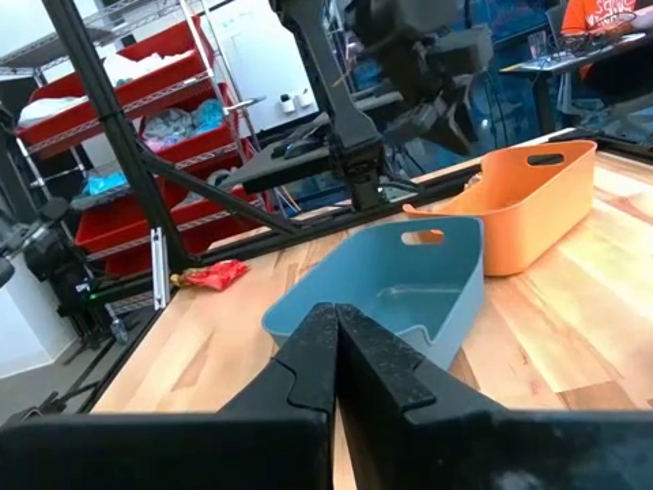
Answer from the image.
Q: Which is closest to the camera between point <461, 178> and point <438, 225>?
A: Point <438, 225>
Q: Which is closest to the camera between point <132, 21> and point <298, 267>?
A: Point <298, 267>
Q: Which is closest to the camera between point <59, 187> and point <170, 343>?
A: Point <170, 343>
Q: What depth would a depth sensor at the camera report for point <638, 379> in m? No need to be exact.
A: 0.30 m
